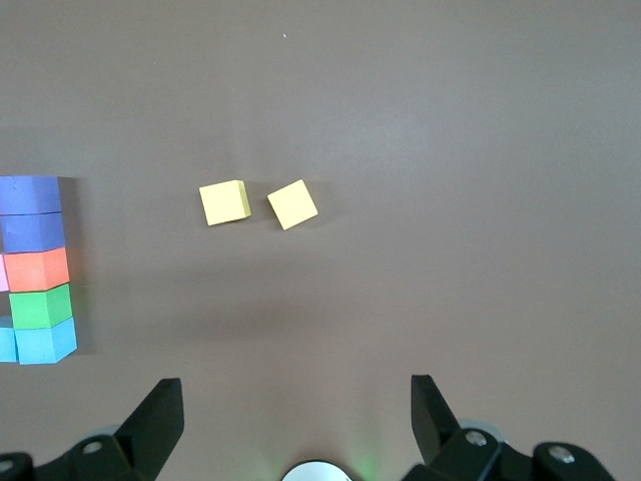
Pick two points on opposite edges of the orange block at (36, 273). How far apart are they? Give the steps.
True span: about 6.1 cm
Edge pixels: (34, 253), (39, 289)
Span in the image = sqrt((39 - 34)^2 + (289 - 253)^2) = 36 px
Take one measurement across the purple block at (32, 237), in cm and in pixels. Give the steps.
True span: about 5.8 cm
Edge pixels: (31, 215), (33, 251)
Span in the image = sqrt((33 - 31)^2 + (251 - 215)^2) = 36 px
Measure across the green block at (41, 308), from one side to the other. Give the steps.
True span: about 6.2 cm
Edge pixels: (38, 292), (45, 328)
Span in the image = sqrt((45 - 38)^2 + (328 - 292)^2) = 37 px
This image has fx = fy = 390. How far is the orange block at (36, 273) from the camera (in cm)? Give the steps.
Depth = focal length * true span / span in the image = 390 * 6.1 / 36 = 66.1 cm
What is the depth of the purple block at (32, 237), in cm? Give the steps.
Depth = focal length * true span / span in the image = 390 * 5.8 / 36 = 62.8 cm
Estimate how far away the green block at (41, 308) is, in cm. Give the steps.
Depth = focal length * true span / span in the image = 390 * 6.2 / 37 = 65.4 cm
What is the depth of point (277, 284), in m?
0.691
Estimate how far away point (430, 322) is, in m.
0.705
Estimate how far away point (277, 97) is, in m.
0.649
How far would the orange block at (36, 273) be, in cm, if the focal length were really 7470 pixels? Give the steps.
Depth = focal length * true span / span in the image = 7470 * 6.1 / 36 = 1265.8 cm
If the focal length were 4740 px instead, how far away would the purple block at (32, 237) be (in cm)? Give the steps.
Depth = focal length * true span / span in the image = 4740 * 5.8 / 36 = 763.7 cm
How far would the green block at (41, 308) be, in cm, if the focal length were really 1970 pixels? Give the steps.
Depth = focal length * true span / span in the image = 1970 * 6.2 / 37 = 330.1 cm
